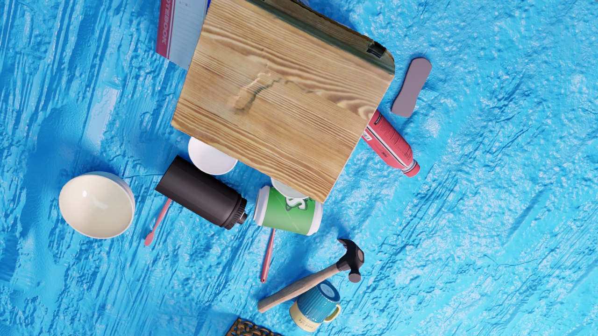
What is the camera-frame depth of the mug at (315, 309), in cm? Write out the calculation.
Edges: (292, 320), (338, 291)
Real size across the line of sight ≈ 13.2 cm
Size in pixels = sqrt((338 - 292)^2 + (320 - 291)^2) = 54 px
Focal length ≈ 430 px
Depth = focal length * real size / size in pixels = 430 * 13.2 / 54 = 105.1 cm
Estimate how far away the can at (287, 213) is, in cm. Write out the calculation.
Edges: (255, 204), (321, 217)
Real size across the line of sight ≈ 14.7 cm
Size in pixels = sqrt((321 - 255)^2 + (217 - 204)^2) = 67 px
Depth = focal length * real size / size in pixels = 430 * 14.7 / 67 = 94.3 cm
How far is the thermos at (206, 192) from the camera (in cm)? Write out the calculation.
Edges: (165, 171), (245, 220)
Real size across the line of sight ≈ 19.9 cm
Size in pixels = sqrt((245 - 165)^2 + (220 - 171)^2) = 94 px
Depth = focal length * real size / size in pixels = 430 * 19.9 / 94 = 91.0 cm
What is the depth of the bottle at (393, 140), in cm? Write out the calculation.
Edges: (369, 122), (416, 174)
Real size across the line of sight ≈ 14.7 cm
Size in pixels = sqrt((416 - 369)^2 + (174 - 122)^2) = 70 px
Depth = focal length * real size / size in pixels = 430 * 14.7 / 70 = 90.3 cm
